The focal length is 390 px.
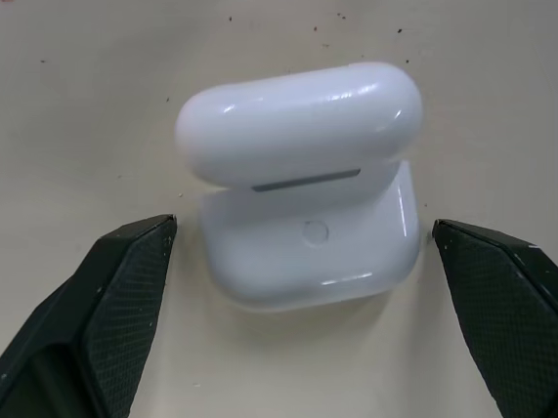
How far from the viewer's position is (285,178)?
81 millimetres

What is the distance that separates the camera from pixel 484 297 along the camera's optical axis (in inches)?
3.05

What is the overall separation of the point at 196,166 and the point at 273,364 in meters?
0.067

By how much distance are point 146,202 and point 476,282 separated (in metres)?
0.088

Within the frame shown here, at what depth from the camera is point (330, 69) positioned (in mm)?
78

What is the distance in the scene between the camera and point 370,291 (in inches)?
3.54

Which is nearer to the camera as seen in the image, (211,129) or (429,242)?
(211,129)

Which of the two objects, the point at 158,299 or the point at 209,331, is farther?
the point at 209,331

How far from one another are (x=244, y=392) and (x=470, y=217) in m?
0.083

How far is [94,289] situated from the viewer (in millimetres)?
63

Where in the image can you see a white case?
(303, 187)

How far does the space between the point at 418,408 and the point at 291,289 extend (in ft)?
0.191

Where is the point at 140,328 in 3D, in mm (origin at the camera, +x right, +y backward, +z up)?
(-28, -76, -24)

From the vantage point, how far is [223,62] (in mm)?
114

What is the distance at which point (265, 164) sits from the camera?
0.076m

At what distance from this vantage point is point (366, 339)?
112mm

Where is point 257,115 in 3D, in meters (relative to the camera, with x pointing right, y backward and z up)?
(-0.004, -0.074, 0.018)
